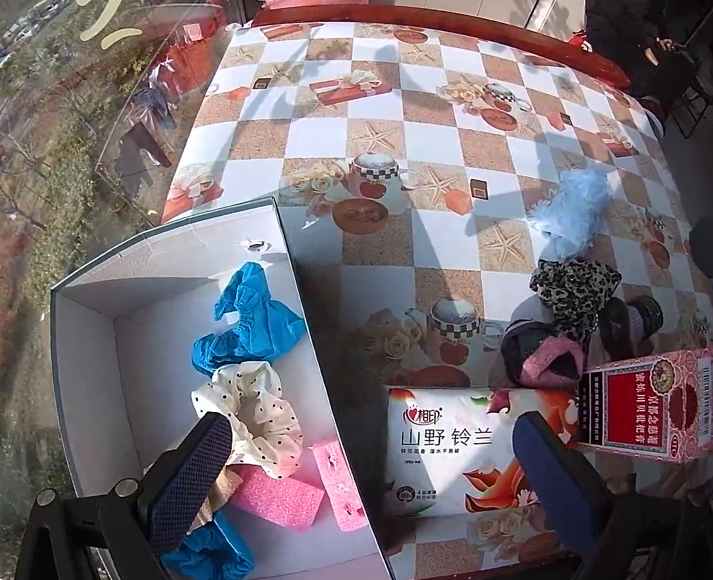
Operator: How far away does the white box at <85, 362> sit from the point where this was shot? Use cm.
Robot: 21.1 centimeters.
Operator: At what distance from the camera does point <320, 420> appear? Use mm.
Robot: 261 millimeters.
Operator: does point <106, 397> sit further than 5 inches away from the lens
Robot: Yes.
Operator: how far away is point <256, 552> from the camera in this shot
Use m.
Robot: 0.218 meters.
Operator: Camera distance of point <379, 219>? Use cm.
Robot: 32.1 centimeters.
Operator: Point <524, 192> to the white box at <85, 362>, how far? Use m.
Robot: 0.473 meters.
